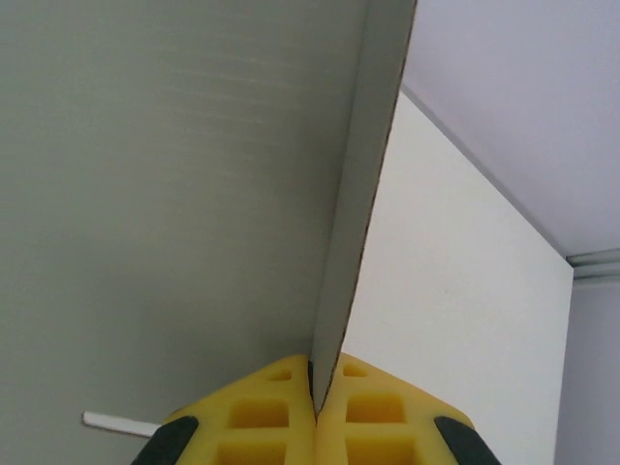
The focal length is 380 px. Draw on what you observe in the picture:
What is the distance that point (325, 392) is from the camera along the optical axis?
0.225ft

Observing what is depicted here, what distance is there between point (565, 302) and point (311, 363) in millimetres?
551

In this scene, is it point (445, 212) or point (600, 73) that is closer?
point (600, 73)

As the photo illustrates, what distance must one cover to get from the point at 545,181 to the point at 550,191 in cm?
1.9

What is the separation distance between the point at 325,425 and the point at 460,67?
41.2 centimetres

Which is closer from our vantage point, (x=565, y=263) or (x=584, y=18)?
(x=584, y=18)

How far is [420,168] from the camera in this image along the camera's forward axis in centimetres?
41.4

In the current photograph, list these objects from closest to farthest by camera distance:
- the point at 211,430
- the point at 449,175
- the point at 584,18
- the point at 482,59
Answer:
the point at 211,430, the point at 584,18, the point at 482,59, the point at 449,175

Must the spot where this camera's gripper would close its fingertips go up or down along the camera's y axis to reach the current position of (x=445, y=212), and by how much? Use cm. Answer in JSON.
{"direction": "up", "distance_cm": 5.7}

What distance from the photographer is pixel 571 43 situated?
1.061 feet

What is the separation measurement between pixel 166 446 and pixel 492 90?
436mm

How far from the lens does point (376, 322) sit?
1.096ft

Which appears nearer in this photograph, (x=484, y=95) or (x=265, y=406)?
(x=265, y=406)

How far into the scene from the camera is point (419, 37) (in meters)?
0.38

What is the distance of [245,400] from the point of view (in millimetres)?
71

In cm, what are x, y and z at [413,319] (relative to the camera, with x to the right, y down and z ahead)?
(9.6, 8.3, 35.8)

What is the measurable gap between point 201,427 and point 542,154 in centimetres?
47.9

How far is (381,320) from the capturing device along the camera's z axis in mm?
337

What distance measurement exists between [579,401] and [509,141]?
34.2cm

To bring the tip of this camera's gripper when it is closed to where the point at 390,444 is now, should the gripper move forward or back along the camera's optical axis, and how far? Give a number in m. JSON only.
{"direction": "back", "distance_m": 0.035}

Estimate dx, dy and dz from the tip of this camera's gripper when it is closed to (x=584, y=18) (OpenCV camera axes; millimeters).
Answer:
(221, -209, 211)

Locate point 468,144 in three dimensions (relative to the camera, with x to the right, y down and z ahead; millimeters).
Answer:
(194, -108, 467)

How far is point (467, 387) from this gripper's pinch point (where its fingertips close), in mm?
342

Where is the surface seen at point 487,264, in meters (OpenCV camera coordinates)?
(0.204, 0.038, 0.437)

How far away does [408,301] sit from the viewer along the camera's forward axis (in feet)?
1.18

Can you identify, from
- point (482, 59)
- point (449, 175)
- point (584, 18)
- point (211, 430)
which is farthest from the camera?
point (449, 175)

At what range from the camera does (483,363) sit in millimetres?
395
